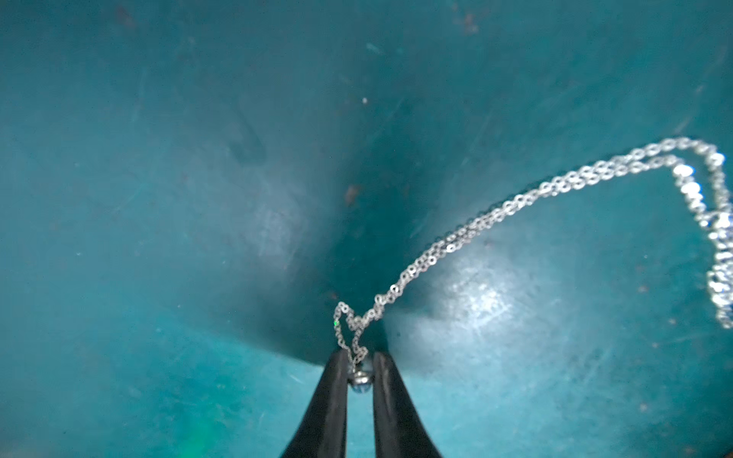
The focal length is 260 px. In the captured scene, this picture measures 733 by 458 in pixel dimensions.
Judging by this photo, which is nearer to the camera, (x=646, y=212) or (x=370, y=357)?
(x=646, y=212)

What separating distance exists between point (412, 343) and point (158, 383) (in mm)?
109

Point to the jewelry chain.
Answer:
(449, 247)

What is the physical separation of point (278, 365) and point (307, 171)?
0.073m

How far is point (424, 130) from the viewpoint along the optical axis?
65 mm

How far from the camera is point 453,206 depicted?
7.2 cm

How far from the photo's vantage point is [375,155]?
0.068 m

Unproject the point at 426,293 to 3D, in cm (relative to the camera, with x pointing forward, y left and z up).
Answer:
(8.2, -2.0, -2.2)

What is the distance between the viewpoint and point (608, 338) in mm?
83

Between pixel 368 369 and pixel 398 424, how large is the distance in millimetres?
34

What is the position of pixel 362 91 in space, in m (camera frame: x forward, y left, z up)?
(0.063, 0.000, 0.030)

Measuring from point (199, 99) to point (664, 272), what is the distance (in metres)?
0.137

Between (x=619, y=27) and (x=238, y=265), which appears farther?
(x=238, y=265)

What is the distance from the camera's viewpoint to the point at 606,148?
6.3cm

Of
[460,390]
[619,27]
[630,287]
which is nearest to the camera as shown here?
[619,27]

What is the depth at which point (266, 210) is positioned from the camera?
0.251ft

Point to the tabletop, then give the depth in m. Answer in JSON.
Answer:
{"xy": [199, 197], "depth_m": 0.077}

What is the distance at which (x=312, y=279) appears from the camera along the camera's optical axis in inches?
3.31

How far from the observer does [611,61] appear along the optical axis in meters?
0.057
